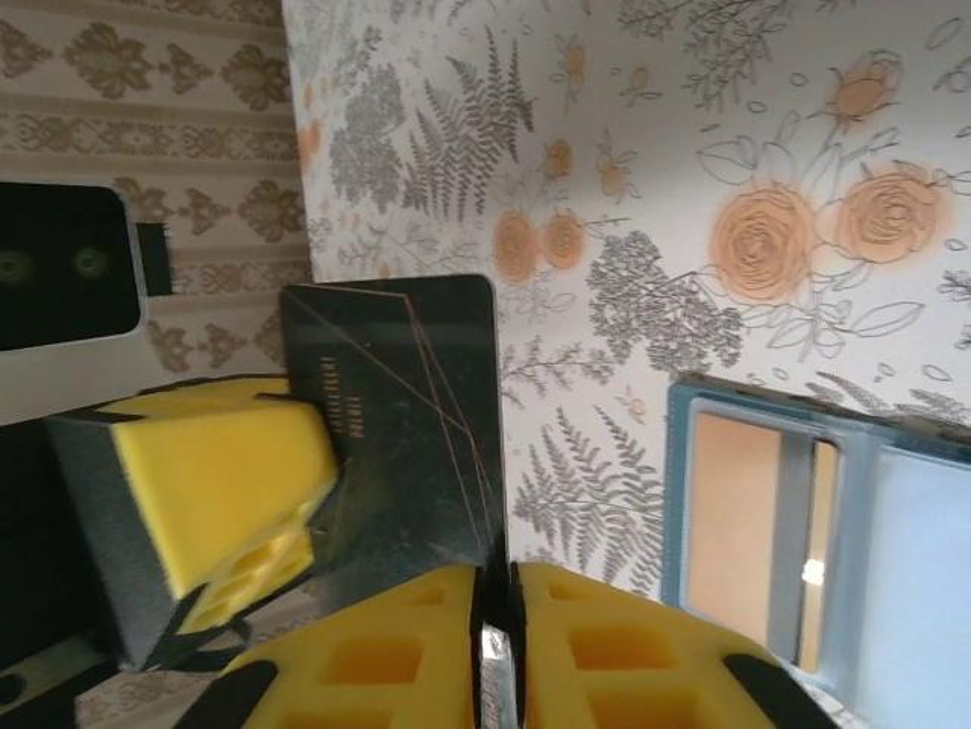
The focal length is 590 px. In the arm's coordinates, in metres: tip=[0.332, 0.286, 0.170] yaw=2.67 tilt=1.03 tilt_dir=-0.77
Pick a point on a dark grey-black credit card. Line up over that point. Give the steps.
Dark grey-black credit card: at (410, 410)
Going straight down, the gripper lands at: (497, 590)
Gap right in the image ≈ -0.014 m
Gap up in the image ≈ 0.028 m
Image right, in the arm's axes = (cos(yaw), sin(yaw)) = (cos(2.67), sin(2.67)) = (-0.891, 0.454)
Image up, in the arm's axes = (-sin(yaw), cos(yaw)) = (-0.454, -0.891)
Move = gap right · image right + gap up · image up = -0.014 · (-0.891, 0.454) + 0.028 · (-0.454, -0.891) = (0.000, -0.031) m
New position = tip + move = (0.332, 0.286) + (0.000, -0.031) = (0.332, 0.255) m
Distance to move = √(0.000² + (-0.031)²) = 0.031 m
Lined up to begin with (within 0.02 m)? 0.031 ≥ 0.02, so no
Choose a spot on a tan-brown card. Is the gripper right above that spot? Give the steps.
Tan-brown card: at (736, 517)
Going straight down, the gripper lands at: (497, 590)
Gap right in the image ≈ -0.056 m, ignoring height (the point only appears right of the landing spot because of the viewpoint)
Gap up in the image ≈ -0.047 m, ignoring height (the point only appears above the landing spot because of the viewpoint)
Image right, in the arm's axes = (cos(yaw), sin(yaw)) = (cos(2.67), sin(2.67)) = (-0.891, 0.454)
Image up, in the arm's axes = (-sin(yaw), cos(yaw)) = (-0.454, -0.891)
Move = gap right · image right + gap up · image up = -0.056 · (-0.891, 0.454) + (-0.047) · (-0.454, -0.891) = (0.071, 0.016) m
New position = tip + move = (0.332, 0.286) + (0.071, 0.016) = (0.403, 0.302) m
Distance to move = √(0.071² + 0.016²) = 0.073 m
Lined up (within 0.02 m)? 0.073 ≥ 0.02, so no
